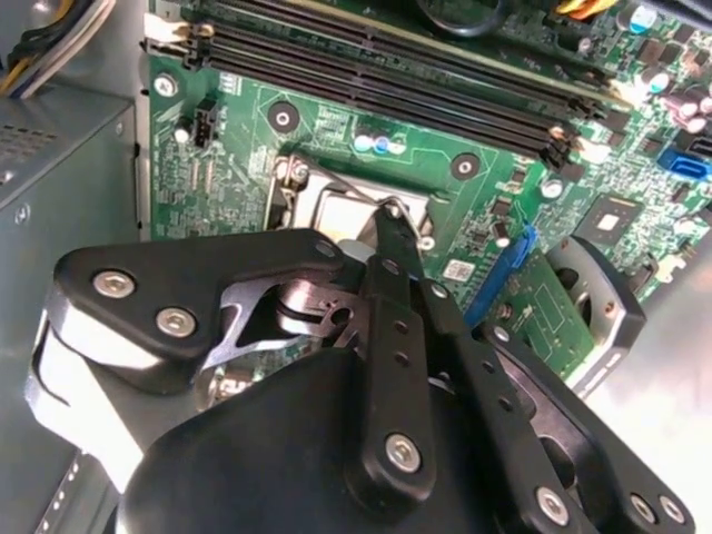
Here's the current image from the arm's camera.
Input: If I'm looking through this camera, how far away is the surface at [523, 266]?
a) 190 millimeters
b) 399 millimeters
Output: a
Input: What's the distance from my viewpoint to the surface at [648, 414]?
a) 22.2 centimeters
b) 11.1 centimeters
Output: a
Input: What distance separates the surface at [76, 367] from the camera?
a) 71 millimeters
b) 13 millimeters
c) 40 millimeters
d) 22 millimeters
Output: a
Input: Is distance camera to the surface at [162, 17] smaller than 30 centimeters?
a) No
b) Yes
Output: b
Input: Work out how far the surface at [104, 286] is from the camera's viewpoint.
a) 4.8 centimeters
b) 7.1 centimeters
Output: b
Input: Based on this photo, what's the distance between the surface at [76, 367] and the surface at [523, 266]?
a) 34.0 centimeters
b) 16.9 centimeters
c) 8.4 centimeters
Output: b
